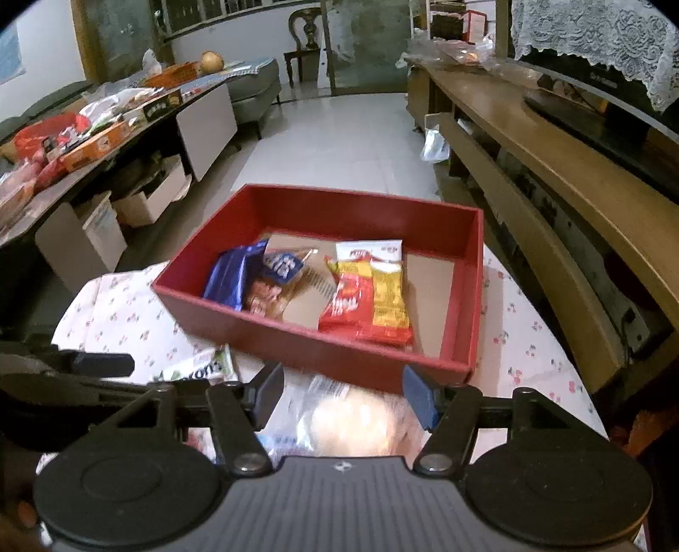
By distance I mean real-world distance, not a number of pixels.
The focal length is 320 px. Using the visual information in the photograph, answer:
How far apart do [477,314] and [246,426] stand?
7.31 inches

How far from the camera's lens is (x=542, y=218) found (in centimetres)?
33.2

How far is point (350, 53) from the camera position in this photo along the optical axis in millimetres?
2035

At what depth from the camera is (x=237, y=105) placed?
1.317 metres

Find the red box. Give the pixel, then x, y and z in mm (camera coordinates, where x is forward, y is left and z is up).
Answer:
[339, 352], at (217, 2, -40)

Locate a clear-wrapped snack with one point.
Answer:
[271, 289]

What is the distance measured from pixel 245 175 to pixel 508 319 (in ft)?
3.986

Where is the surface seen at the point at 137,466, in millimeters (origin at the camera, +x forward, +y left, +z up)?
(46, 40, -34)

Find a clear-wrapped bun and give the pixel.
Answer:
[361, 418]

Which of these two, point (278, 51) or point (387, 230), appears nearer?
point (387, 230)

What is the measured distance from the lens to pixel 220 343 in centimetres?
29.3

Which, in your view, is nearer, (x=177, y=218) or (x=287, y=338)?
(x=287, y=338)

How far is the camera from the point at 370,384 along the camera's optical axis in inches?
9.48

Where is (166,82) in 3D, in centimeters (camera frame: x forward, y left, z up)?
(123.0, 95.0, 115.4)

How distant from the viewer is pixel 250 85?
1278mm

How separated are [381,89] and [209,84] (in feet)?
5.235

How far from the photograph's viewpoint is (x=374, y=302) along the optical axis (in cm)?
25.9

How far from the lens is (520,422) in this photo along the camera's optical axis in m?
0.065

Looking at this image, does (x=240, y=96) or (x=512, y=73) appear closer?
(x=512, y=73)

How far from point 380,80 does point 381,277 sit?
2580 millimetres
